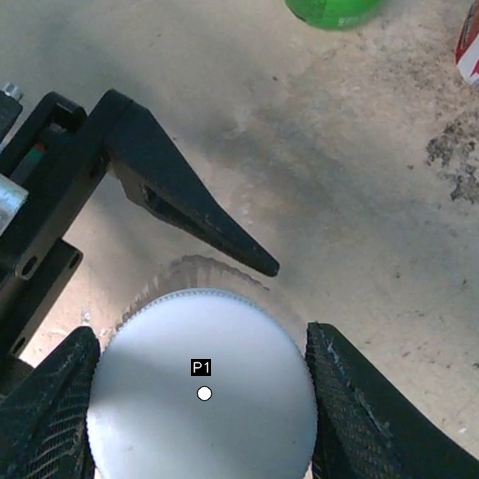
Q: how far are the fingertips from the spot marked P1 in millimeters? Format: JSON {"estimate_mm": 16}
